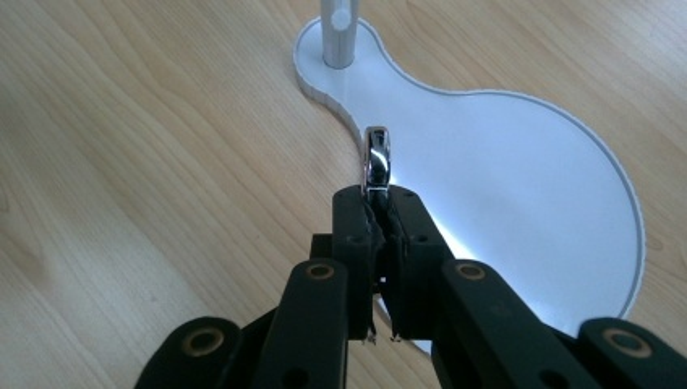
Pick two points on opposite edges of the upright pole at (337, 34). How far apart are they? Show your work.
True span ≈ 1.8 cm
Edge pixels: (323, 34), (355, 34)
Apparent span = 355 - 323 = 32 px
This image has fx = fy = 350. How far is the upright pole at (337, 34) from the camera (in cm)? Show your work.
Distance = focal length * true span / apparent span = 350 * 1.8 / 32 = 19.7 cm
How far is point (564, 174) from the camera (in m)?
0.214
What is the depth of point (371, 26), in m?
0.243
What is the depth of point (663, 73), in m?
0.239
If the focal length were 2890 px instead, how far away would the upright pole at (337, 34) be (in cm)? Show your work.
Distance = focal length * true span / apparent span = 2890 * 1.8 / 32 = 162.6 cm
